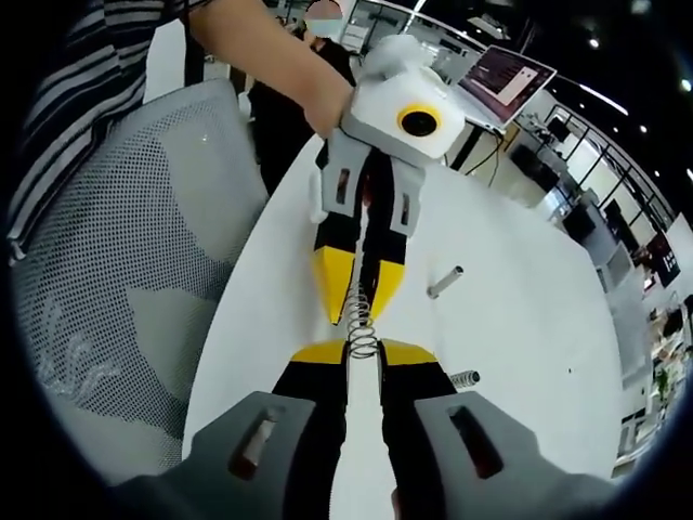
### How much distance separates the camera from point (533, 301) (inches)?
14.2 inches

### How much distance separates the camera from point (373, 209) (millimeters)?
184 millimeters

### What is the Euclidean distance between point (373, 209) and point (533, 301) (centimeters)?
41.7 centimeters

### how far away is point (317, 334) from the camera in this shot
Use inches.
8.3 inches

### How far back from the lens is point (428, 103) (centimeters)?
11.4 centimeters

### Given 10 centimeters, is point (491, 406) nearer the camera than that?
yes

